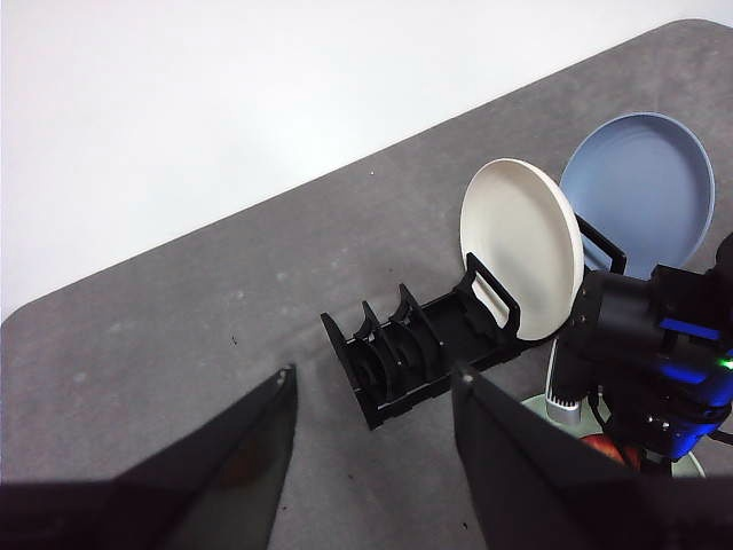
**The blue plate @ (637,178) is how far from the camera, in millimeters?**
603 mm

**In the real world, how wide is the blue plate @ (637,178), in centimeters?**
14.4 cm

